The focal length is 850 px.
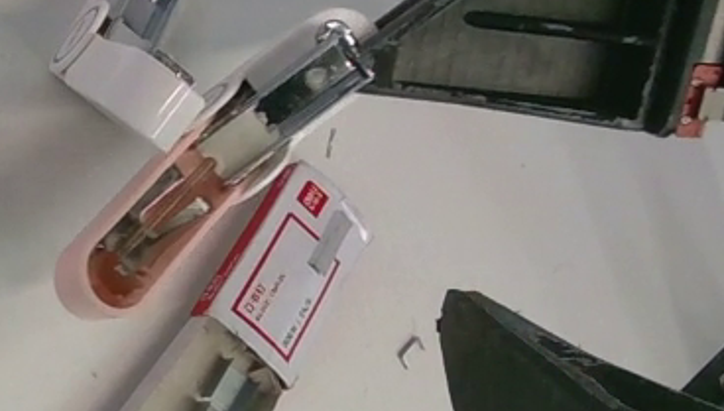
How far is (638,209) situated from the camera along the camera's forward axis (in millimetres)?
475

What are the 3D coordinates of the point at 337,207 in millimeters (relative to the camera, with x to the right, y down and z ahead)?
(-10, 1, 293)

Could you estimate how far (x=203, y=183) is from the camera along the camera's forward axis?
0.722 feet

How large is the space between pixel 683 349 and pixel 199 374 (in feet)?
1.02

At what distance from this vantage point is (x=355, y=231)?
0.30 meters

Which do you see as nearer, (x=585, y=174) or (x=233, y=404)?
(x=233, y=404)

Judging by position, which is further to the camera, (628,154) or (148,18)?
(628,154)

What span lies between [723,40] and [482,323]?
0.14 meters

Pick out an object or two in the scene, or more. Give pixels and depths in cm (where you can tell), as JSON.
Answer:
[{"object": "stapler", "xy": [189, 158]}, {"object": "box", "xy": [229, 374], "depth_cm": 25.8}]

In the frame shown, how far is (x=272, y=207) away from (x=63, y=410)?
0.09m

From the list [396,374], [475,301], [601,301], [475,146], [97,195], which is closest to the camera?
[475,301]

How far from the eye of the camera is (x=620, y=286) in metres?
0.45

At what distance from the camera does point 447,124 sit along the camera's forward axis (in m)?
0.37

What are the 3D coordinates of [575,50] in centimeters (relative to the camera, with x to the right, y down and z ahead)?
(5.8, -4.3, 25.1)

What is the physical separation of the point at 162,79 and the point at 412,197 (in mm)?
174

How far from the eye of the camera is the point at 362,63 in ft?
0.77

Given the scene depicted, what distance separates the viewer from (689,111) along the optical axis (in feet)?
0.79

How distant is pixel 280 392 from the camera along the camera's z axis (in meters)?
0.27
